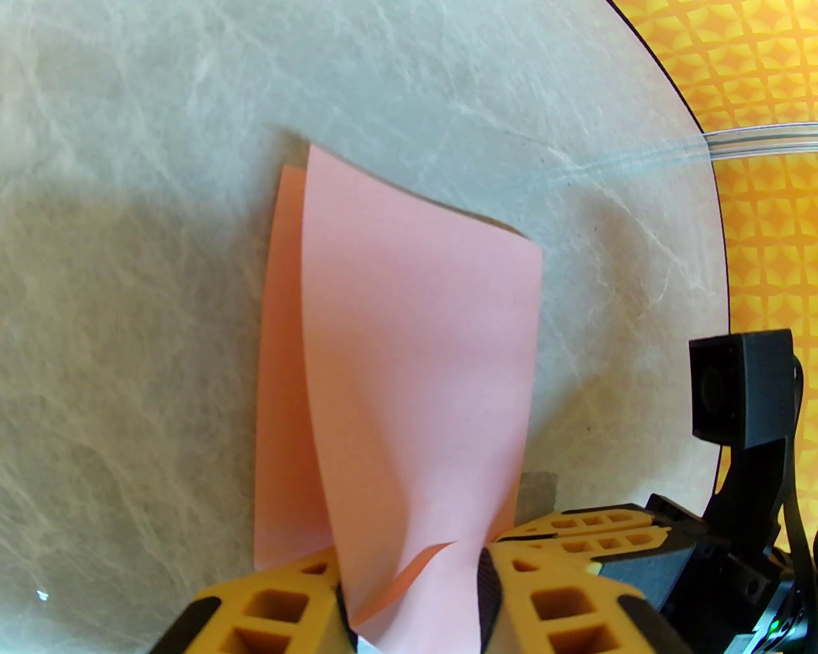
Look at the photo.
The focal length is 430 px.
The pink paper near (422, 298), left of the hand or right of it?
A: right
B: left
A

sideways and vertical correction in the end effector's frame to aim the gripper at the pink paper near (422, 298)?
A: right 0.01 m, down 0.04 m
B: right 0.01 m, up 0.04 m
B

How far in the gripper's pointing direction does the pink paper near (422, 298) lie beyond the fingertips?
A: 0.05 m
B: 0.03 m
A

